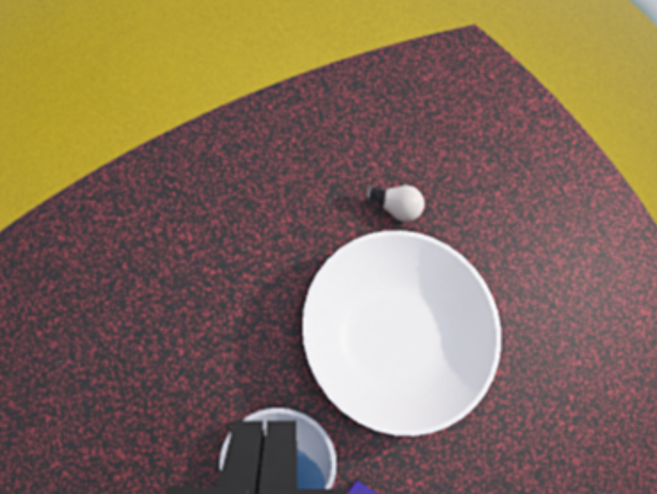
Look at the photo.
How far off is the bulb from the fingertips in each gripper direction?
Right by 0.10 m, up by 0.08 m, forward by 0.24 m
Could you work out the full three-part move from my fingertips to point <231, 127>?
Left by 0.05 m, up by 0.15 m, forward by 0.31 m
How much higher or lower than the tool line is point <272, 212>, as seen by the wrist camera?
Up by 0.06 m
